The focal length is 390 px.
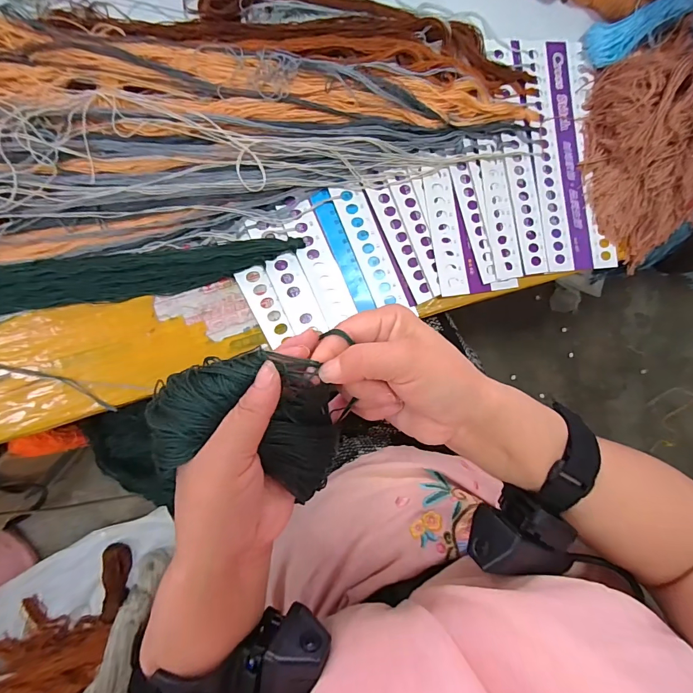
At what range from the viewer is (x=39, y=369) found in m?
0.345

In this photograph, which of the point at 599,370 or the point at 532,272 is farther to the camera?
the point at 599,370

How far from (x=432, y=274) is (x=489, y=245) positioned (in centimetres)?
6.7

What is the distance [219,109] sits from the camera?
0.326 m

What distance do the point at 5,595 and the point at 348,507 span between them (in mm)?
928

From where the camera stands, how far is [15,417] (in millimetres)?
346

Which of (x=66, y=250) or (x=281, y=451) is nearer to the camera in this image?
(x=281, y=451)

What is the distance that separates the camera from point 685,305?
987 millimetres

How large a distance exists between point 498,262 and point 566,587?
26.9cm

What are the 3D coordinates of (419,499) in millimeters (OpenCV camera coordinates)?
(63, 127, 326)

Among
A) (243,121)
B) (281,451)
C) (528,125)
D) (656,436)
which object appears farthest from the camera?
(656,436)

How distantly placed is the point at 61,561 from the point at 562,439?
1.083 m

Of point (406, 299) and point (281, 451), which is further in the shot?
point (406, 299)

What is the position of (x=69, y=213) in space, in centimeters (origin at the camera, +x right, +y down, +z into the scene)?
(-22.6, -11.1, 33.2)

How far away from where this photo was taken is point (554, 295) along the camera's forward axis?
97.1 cm

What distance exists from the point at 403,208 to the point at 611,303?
88.7cm

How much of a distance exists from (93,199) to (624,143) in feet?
1.599

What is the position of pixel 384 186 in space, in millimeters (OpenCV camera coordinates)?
(38, -153, 360)

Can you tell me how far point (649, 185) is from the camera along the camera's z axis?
1.148 ft

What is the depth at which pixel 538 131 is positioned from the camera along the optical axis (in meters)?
0.370

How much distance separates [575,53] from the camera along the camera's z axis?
370mm

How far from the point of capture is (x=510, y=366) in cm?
100.1

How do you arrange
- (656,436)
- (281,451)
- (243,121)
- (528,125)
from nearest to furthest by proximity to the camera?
(281,451) → (243,121) → (528,125) → (656,436)
